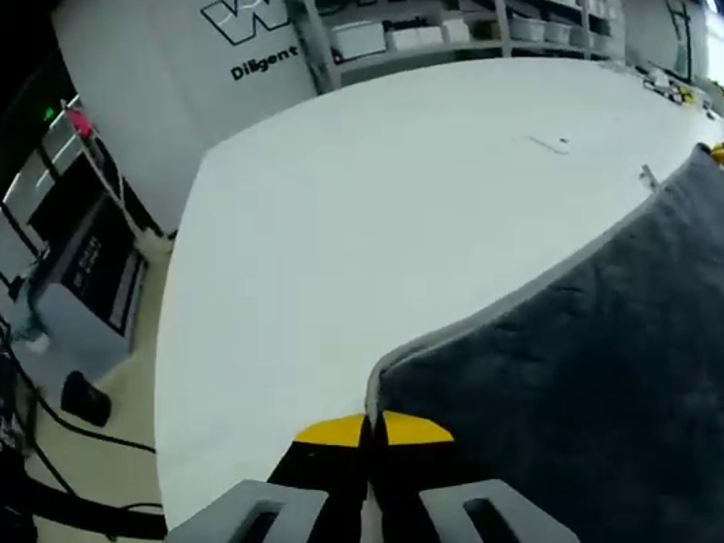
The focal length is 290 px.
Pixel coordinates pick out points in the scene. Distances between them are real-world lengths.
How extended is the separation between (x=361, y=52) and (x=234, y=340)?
7.137 feet

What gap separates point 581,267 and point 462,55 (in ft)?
9.607

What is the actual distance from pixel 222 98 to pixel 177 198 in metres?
0.854

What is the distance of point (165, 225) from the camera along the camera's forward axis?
1978mm

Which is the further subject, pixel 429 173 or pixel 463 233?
pixel 429 173

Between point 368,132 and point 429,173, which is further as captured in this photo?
point 368,132

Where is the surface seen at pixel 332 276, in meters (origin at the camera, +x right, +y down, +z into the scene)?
(-0.021, 0.004, 0.203)

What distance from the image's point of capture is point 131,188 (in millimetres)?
1641

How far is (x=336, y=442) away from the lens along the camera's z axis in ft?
0.260

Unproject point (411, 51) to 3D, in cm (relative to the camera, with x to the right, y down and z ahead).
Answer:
(34.8, -161.9, 164.1)

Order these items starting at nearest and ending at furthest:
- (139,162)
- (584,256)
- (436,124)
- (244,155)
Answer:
(584,256) < (436,124) < (244,155) < (139,162)

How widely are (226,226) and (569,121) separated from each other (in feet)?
1.576

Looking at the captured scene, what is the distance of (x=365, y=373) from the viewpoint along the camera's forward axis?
14.9 centimetres

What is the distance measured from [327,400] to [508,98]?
513 mm

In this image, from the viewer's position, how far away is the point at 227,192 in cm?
37.2

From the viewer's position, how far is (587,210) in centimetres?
18.3

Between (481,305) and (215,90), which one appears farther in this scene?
(215,90)

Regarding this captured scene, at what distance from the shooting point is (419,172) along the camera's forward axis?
0.268 m

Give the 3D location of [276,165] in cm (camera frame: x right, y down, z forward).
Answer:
(-12.0, -15.1, 38.0)

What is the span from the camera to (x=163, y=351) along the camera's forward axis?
7.86 inches

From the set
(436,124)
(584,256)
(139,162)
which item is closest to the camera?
(584,256)

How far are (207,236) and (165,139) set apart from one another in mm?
2084

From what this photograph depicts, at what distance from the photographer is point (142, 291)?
65.28 inches
